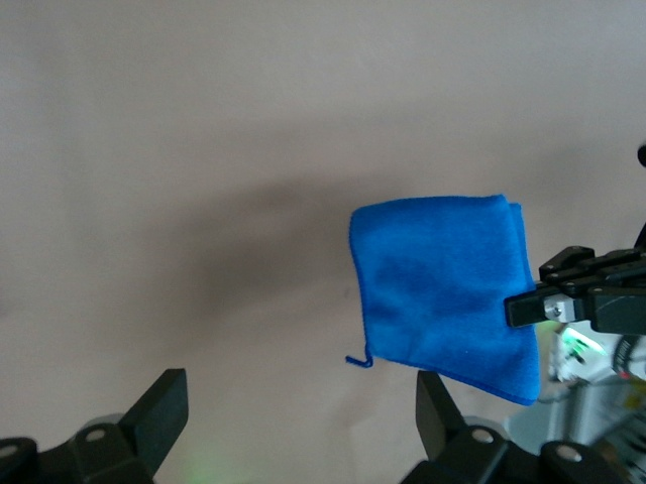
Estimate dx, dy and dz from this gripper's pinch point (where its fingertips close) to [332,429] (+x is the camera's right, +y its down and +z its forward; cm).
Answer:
(2.2, 27.7, 55.9)

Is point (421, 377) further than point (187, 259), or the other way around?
point (187, 259)

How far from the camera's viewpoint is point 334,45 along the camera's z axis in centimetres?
52.5

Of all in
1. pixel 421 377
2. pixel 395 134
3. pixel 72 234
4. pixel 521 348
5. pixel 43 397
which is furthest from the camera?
pixel 395 134

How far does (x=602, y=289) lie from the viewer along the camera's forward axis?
34.3 cm

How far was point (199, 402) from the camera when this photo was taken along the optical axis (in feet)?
1.908

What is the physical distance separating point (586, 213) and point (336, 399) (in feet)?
2.360

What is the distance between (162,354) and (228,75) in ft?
1.241

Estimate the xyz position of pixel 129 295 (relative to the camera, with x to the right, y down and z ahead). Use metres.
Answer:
(-0.249, 0.063, 0.494)

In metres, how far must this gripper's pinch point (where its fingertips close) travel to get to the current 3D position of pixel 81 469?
0.086

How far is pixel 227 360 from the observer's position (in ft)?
1.913

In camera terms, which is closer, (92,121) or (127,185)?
(92,121)

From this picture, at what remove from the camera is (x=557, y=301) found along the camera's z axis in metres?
0.346

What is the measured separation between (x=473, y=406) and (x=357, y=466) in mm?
319

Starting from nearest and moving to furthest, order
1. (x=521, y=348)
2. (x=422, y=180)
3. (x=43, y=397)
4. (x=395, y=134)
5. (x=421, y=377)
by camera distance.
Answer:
(x=421, y=377) → (x=521, y=348) → (x=43, y=397) → (x=395, y=134) → (x=422, y=180)

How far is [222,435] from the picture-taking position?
0.616 metres

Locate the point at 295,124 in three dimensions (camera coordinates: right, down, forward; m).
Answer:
(-0.042, -0.166, 0.531)

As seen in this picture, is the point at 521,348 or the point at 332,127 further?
the point at 332,127

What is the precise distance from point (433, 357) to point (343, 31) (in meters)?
0.433

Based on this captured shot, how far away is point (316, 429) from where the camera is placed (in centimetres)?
70.4

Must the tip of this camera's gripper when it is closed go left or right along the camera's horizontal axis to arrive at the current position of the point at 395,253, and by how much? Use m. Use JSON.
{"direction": "right", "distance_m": 0.077}

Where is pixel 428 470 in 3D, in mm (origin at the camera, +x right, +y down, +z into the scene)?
(23, 50, 87)

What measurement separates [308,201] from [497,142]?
388 mm

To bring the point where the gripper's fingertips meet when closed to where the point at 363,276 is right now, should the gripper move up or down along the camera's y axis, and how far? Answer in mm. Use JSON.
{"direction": "up", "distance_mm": 32}

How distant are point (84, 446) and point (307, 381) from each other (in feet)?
1.935

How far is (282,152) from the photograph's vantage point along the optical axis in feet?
1.751

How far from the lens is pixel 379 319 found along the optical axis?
1.281ft
